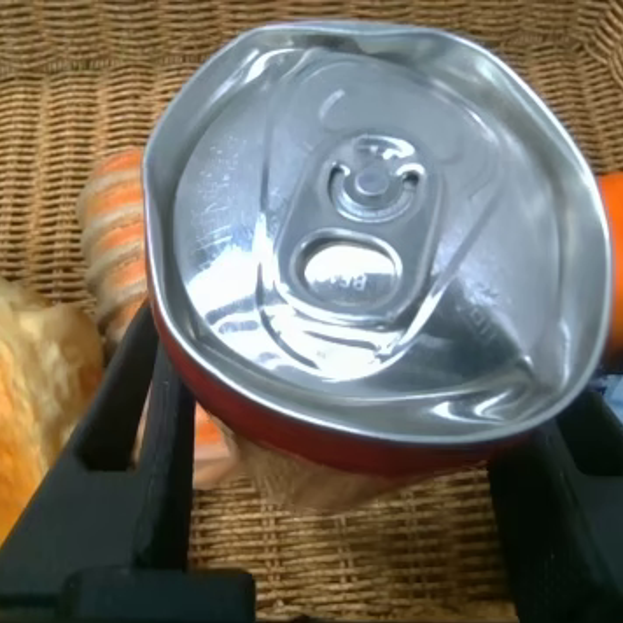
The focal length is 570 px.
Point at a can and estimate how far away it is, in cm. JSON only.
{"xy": [382, 259], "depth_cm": 8.8}
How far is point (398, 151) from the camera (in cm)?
9.4
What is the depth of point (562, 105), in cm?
31.6
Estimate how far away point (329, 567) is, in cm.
21.8
